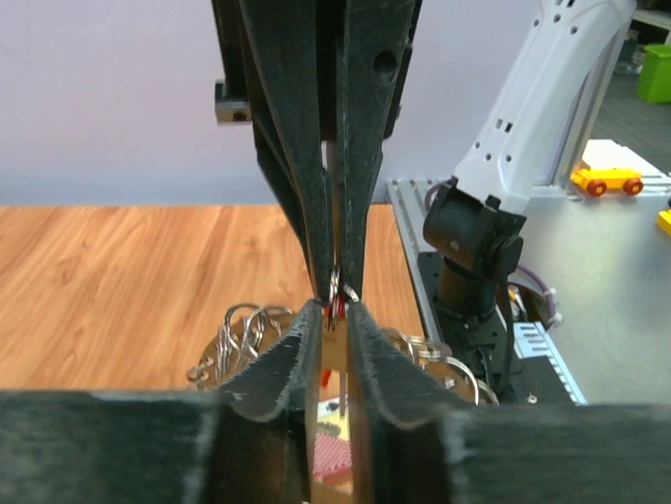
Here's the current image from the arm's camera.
### How much more depth does the surface at (668, 138) have than the surface at (14, 257)? (in inches)
89.9 inches.

### The surface at (668, 138) from the surface at (467, 216), distance? (in inches)
127.6 inches.

### Looking at this photo, what's the depth of the surface at (467, 216)? (in inches)
16.6 inches.

### the depth at the surface at (528, 236)? (in inches)
25.1 inches.

